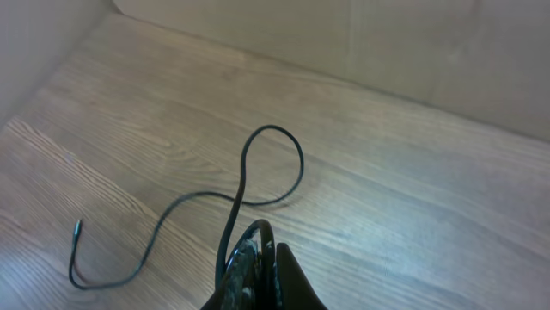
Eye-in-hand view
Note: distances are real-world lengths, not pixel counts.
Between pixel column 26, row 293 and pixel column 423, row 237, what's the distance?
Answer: about 66.9 centimetres
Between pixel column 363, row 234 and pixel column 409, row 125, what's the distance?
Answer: about 19.8 centimetres
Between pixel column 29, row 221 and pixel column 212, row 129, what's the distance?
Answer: about 41.2 centimetres
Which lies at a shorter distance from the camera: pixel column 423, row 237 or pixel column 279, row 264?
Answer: pixel column 279, row 264
